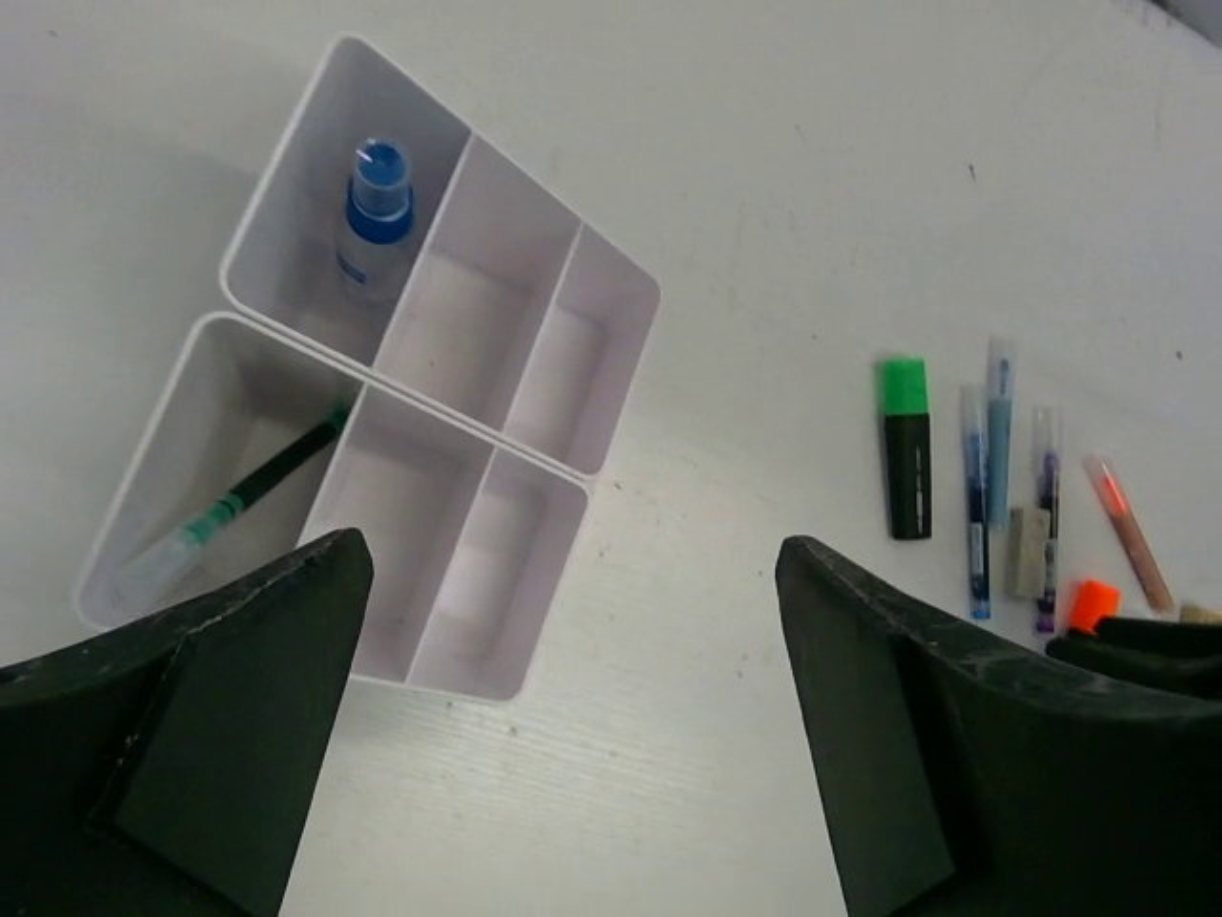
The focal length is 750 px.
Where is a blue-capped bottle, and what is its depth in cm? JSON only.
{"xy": [375, 228], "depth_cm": 25.9}
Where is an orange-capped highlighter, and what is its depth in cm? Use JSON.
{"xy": [1096, 600], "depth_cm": 46.5}
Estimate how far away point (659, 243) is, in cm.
40.5
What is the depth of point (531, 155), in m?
0.39
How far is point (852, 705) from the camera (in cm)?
10.7
